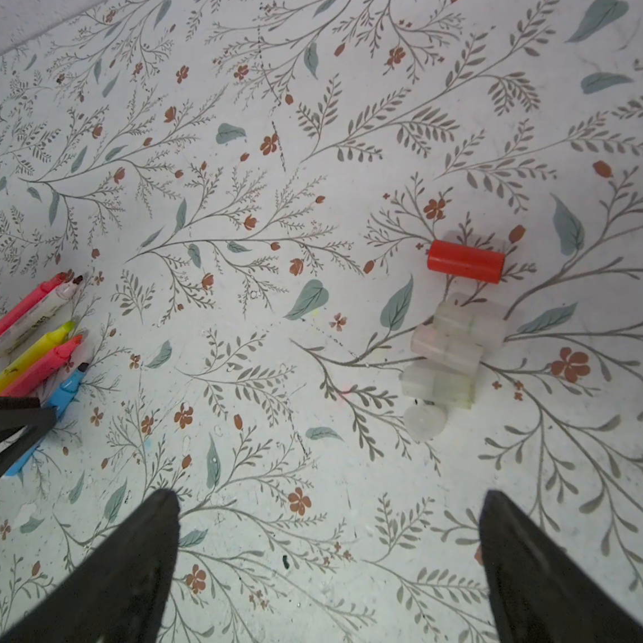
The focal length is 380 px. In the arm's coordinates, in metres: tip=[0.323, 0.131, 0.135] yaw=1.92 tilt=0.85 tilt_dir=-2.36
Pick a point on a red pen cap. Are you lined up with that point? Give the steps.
Red pen cap: pixel (451, 259)
Where the gripper would land if lowered straight down: (423, 460)
Error right in the picture ~ 0.025 m
Error up in the picture ~ 0.097 m
Picture right, in the arm's axes = (cos(yaw), sin(yaw)) = (cos(1.92), sin(1.92)) = (-0.342, 0.940)
Picture up, in the arm's axes = (-sin(yaw), cos(yaw)) = (-0.940, -0.342)
Move = error right * picture right + error up * picture up = 0.025 * (-0.342, 0.940) + 0.097 * (-0.940, -0.342) = (-0.100, -0.010) m
Target = tip + move = (0.323, 0.131) + (-0.100, -0.010) = (0.223, 0.121) m
Length of the move = sqrt((-0.100)**2 + (-0.010)**2) = 0.100 m
Lined up (within 0.02 m)? 0.100 >= 0.02, so no
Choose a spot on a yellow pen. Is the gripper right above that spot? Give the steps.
Yellow pen: pixel (55, 338)
Where the gripper would land if lowered straight down: (423, 460)
Error right in the picture ~ -0.315 m
Error up in the picture ~ 0.083 m
Picture right, in the arm's axes = (cos(yaw), sin(yaw)) = (cos(1.92), sin(1.92)) = (-0.342, 0.940)
Picture up, in the arm's axes = (-sin(yaw), cos(yaw)) = (-0.940, -0.342)
Move = error right * picture right + error up * picture up = -0.315 * (-0.342, 0.940) + 0.083 * (-0.940, -0.342) = (0.030, -0.324) m
Target = tip + move = (0.323, 0.131) + (0.030, -0.324) = (0.353, -0.193) m
Length of the move = sqrt(0.030**2 + (-0.324)**2) = 0.325 m
Lined up (within 0.02 m)? 0.325 >= 0.02, so no
